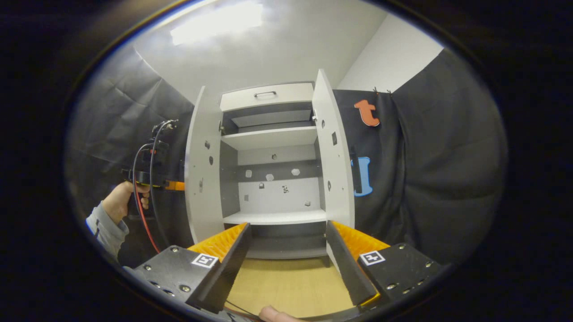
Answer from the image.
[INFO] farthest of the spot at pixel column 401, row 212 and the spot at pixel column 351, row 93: The spot at pixel column 351, row 93.
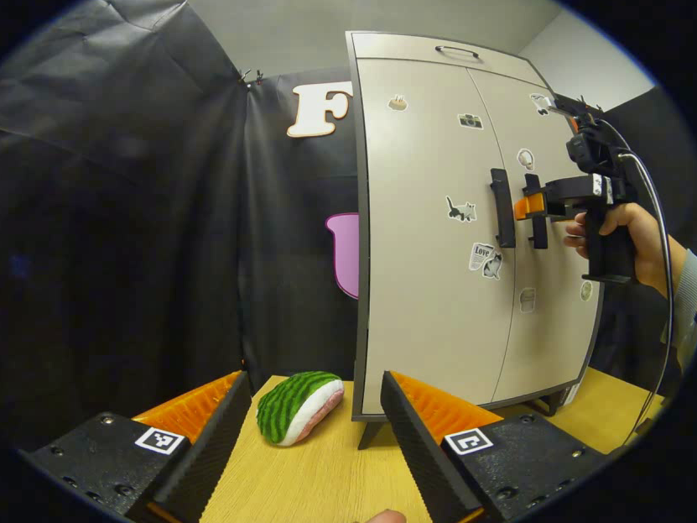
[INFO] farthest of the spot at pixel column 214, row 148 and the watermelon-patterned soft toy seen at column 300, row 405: The spot at pixel column 214, row 148.
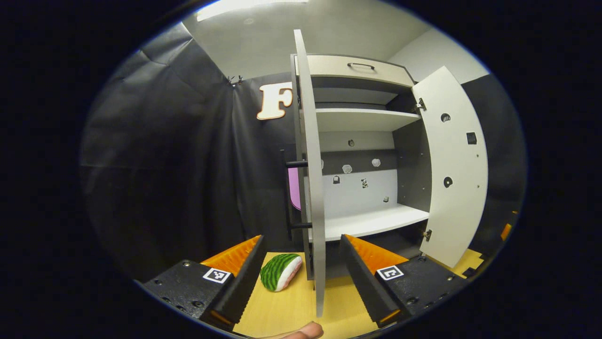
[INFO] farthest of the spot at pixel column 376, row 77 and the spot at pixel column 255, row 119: The spot at pixel column 255, row 119.
